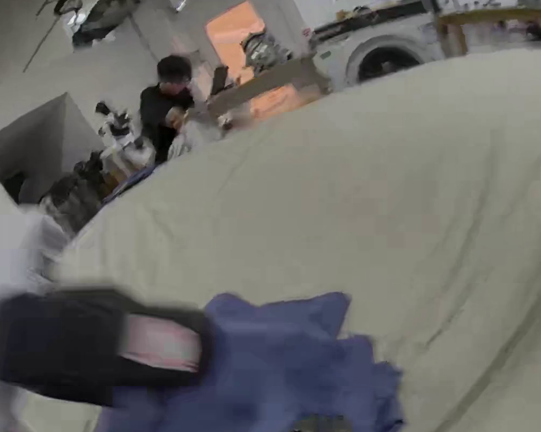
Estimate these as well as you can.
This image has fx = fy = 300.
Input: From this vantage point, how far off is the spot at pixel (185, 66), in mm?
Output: Approximately 1788 millimetres.
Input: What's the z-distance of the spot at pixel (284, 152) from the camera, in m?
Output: The spot at pixel (284, 152) sits about 0.606 metres away.
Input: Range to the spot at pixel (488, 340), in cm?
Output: Roughly 13.5 centimetres from the viewpoint.
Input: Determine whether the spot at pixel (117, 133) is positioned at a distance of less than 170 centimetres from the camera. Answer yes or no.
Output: No.
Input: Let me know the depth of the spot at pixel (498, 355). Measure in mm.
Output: Roughly 124 millimetres from the viewpoint.
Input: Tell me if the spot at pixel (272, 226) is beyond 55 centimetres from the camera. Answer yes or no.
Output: No.
